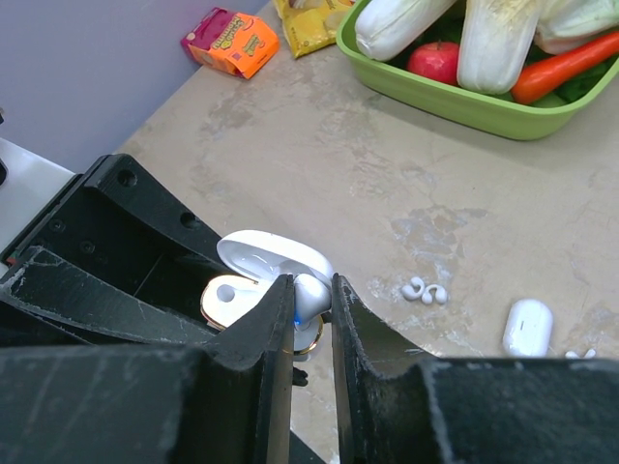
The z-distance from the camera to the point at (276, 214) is 52.9 centimeters.
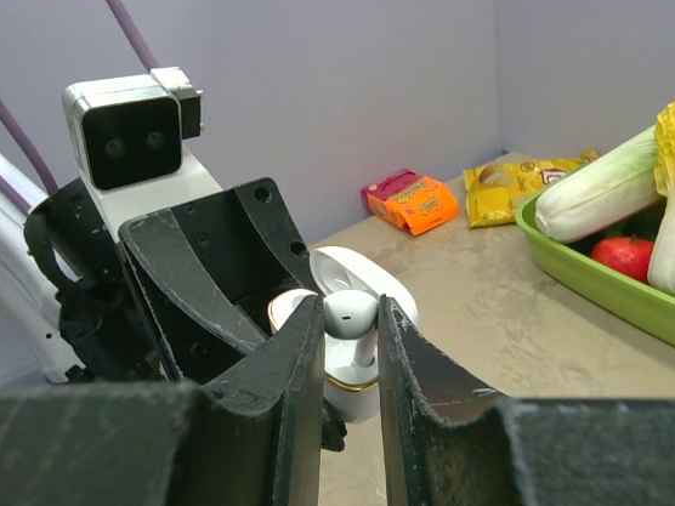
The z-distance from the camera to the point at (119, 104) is 19.3 centimeters.
